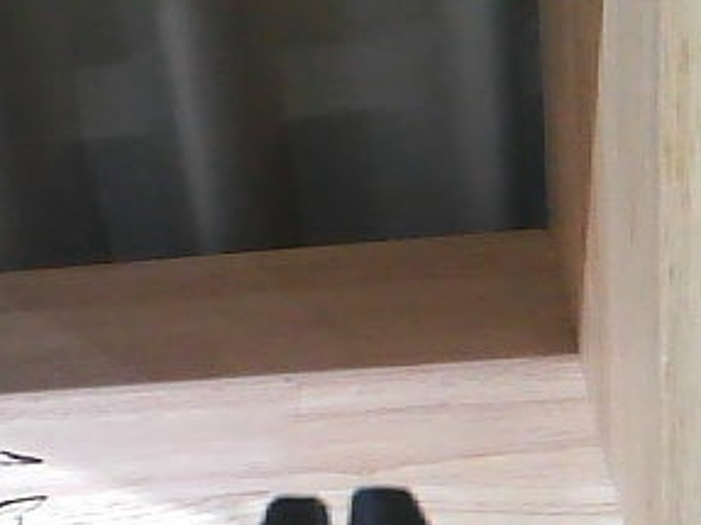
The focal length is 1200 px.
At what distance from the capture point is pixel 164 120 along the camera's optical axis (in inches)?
26.49

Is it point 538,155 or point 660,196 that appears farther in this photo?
point 538,155

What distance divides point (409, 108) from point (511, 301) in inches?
6.41

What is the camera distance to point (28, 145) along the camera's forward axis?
67.8cm

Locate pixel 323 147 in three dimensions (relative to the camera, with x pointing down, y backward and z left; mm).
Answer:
(-64, -676, 15)

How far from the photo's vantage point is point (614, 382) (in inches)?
14.91

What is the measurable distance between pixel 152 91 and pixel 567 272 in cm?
26.5

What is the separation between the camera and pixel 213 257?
633 millimetres

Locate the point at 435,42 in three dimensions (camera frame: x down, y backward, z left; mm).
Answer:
(-118, -650, -46)

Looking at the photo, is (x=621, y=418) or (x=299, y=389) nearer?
(x=621, y=418)

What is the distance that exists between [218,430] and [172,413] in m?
0.03

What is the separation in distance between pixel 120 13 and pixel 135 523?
0.32 meters

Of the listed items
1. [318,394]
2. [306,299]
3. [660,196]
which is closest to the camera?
[660,196]

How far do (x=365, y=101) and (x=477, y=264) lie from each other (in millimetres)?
130

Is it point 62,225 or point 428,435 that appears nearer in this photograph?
point 428,435

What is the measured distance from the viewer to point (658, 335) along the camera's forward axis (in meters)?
0.29

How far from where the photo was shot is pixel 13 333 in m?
0.57

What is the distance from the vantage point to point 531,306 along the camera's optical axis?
1.764 ft

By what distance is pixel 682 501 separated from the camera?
0.984ft

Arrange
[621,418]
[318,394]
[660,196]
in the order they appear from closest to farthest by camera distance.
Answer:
[660,196], [621,418], [318,394]

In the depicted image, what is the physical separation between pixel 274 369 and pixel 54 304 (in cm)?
14.7

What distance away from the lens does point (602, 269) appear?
0.40 meters

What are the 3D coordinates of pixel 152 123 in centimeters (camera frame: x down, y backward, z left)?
(-7.7, -67.3, 11.0)
